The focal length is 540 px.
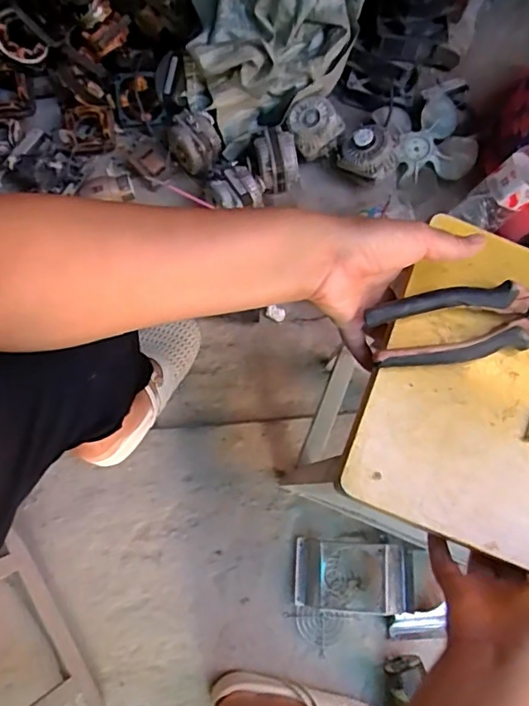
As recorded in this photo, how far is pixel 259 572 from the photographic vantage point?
77.0 centimetres

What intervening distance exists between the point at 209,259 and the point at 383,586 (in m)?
0.58

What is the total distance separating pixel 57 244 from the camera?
0.925ft

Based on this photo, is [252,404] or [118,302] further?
[252,404]

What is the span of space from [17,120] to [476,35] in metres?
0.85

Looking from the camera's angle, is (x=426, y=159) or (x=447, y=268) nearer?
(x=447, y=268)

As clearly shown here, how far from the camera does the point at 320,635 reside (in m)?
0.74

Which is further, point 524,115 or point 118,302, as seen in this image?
point 524,115

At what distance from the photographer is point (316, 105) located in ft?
2.85

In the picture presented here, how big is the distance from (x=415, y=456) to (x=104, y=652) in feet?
1.90

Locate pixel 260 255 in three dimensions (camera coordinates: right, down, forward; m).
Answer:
(-0.002, -0.060, 0.327)

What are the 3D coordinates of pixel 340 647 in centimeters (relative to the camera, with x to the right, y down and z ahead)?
(10.5, 40.4, 73.7)

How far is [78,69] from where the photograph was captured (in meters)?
0.90

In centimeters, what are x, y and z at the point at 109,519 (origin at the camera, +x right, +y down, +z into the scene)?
(-22.4, 24.0, 77.7)

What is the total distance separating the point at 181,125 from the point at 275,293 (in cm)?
63.3

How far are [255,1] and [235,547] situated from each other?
2.573ft

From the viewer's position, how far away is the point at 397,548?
73.5 centimetres

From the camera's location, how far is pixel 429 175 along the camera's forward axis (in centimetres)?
91.7

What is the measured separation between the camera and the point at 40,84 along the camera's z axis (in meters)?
0.92

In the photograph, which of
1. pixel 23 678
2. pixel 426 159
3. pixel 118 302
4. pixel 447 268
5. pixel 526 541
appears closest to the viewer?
pixel 118 302

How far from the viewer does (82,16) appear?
0.87 meters

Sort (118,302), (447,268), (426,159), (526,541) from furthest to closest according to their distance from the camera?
(426,159)
(447,268)
(526,541)
(118,302)

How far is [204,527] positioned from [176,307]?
0.54 metres
